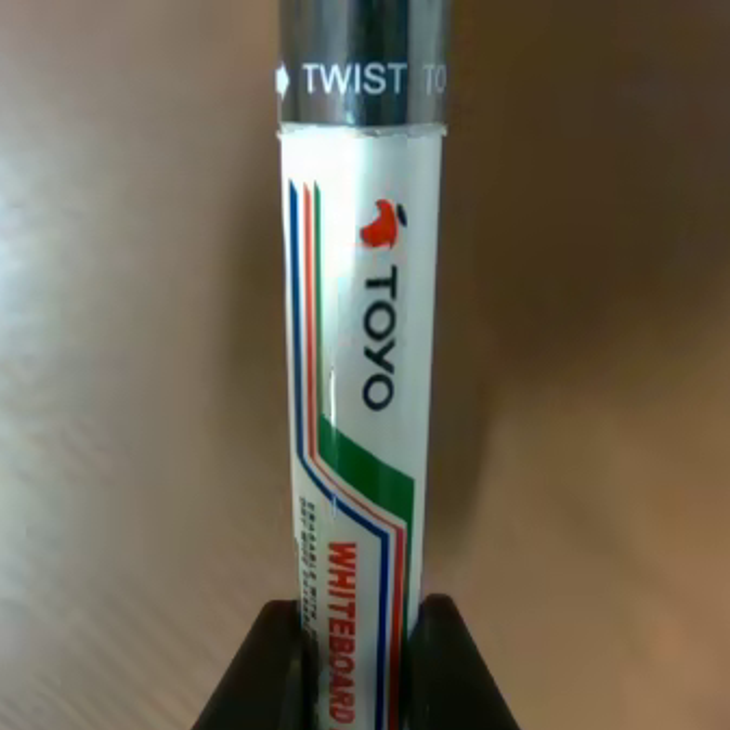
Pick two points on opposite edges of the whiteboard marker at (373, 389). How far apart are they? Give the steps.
Real size ≈ 1.4 cm
Edges: (288, 387), (429, 391)
Size in the image = √((429 - 288)² + (391 - 387)²) = 141 px
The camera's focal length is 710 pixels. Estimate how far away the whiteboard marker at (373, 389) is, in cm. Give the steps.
Depth = focal length · real size / size in the image = 710 · 1.4 / 141 = 7.0 cm
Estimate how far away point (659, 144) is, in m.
0.105
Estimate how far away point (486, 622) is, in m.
0.139
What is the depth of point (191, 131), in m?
0.094
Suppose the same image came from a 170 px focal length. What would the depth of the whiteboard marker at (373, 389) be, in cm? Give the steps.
Depth = focal length · real size / size in the image = 170 · 1.4 / 141 = 1.7 cm
